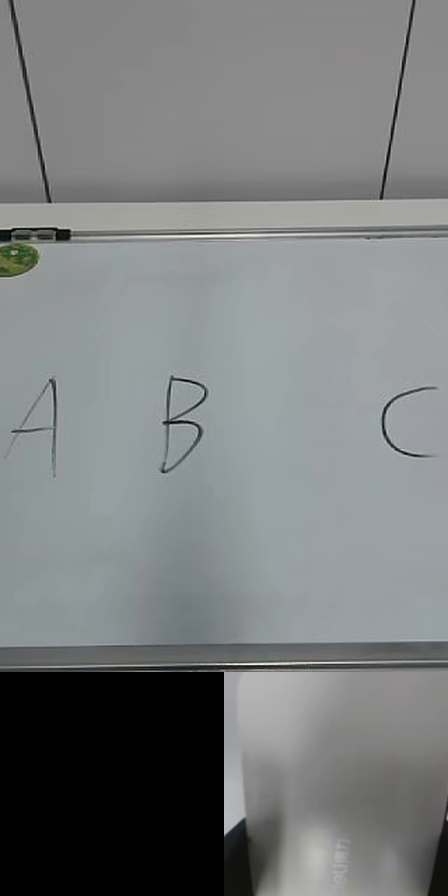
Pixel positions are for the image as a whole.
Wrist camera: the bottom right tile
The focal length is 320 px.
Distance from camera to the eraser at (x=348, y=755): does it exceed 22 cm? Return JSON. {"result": false}
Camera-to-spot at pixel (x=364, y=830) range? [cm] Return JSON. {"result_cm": 9.5}
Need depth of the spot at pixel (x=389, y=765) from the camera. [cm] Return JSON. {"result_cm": 9.0}
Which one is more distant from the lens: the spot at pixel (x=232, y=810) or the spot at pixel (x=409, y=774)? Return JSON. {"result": "spot at pixel (x=232, y=810)"}
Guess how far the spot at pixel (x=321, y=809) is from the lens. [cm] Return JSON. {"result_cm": 9.4}
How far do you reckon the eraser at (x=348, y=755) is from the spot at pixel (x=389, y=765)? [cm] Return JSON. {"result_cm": 1.2}
